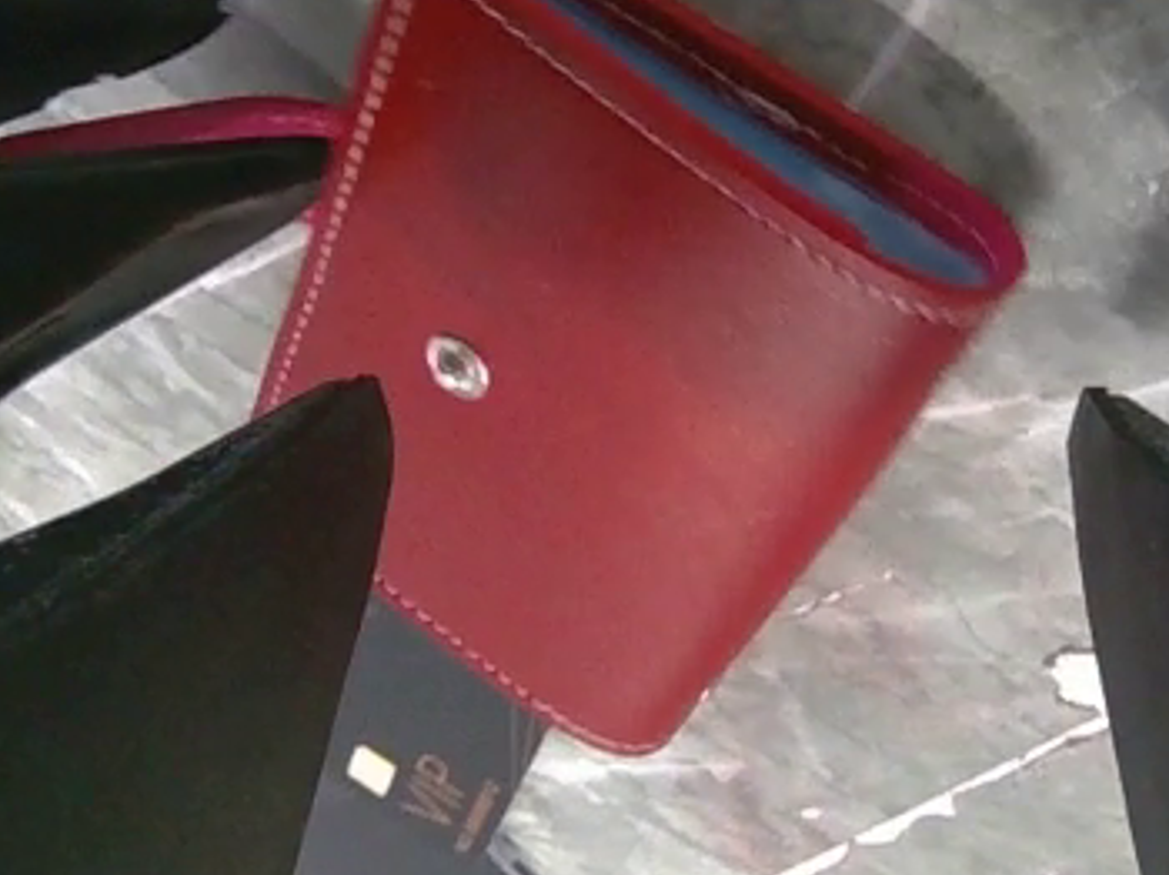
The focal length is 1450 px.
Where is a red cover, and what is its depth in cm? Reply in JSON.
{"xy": [646, 342], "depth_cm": 16.2}
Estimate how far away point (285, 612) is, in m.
0.120
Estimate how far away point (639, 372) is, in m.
0.165
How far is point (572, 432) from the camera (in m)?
0.175
